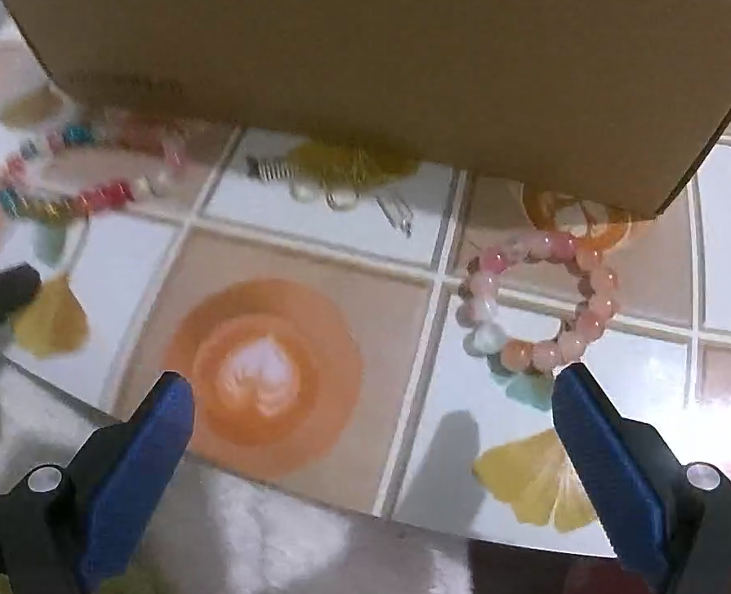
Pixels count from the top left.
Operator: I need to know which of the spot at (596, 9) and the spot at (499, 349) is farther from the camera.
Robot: The more distant is the spot at (499, 349).
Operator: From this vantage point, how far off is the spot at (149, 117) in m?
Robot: I'd say 0.212m.
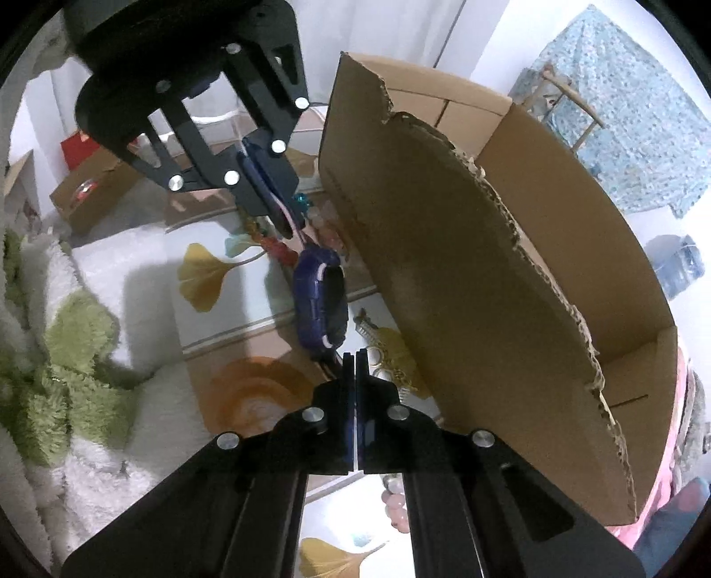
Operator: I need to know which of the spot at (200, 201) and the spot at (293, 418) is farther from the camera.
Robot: The more distant is the spot at (200, 201).
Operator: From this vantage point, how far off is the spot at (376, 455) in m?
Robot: I'd say 0.063m.
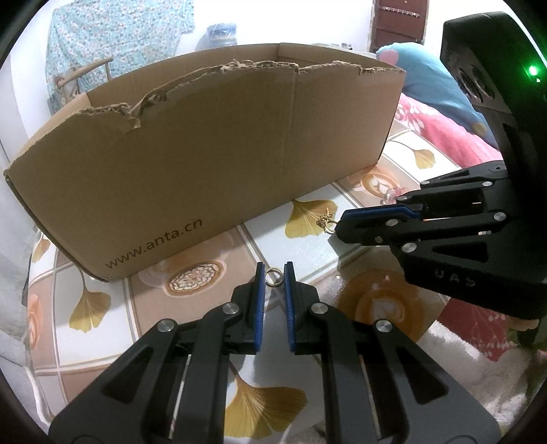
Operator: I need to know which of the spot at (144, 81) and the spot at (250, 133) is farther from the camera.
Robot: The more distant is the spot at (144, 81).
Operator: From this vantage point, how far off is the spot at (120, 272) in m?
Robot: I'd say 0.114m.
